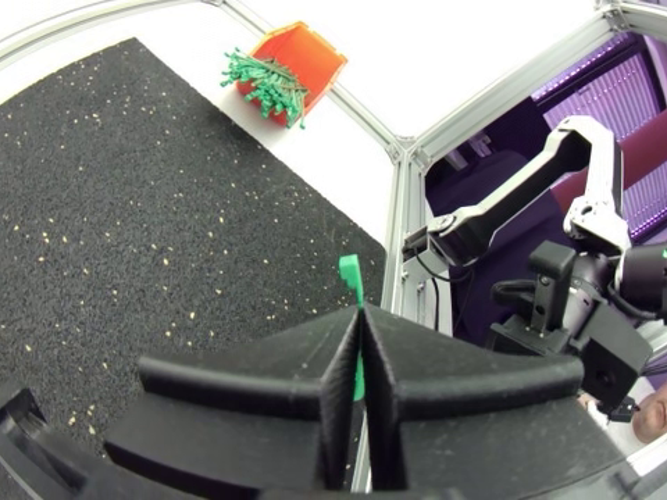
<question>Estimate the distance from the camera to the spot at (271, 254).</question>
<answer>38.3 centimetres</answer>
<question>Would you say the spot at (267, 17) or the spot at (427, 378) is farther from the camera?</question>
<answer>The spot at (267, 17)</answer>
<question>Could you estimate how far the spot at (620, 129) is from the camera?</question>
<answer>186.9 centimetres</answer>
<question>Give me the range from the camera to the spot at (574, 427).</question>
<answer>2.9 centimetres</answer>
